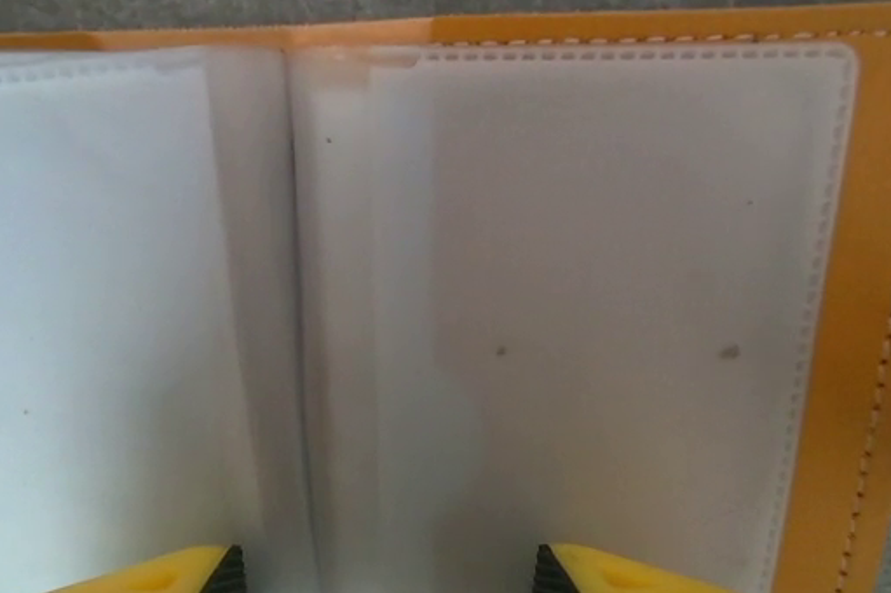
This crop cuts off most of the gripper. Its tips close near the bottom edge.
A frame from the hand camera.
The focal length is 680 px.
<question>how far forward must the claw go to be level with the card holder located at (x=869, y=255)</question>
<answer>I'd say 0.7 cm.</answer>
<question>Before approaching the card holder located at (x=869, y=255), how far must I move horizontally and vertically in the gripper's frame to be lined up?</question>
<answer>You'd move 5.7 cm to the right and 4.4 cm up.</answer>
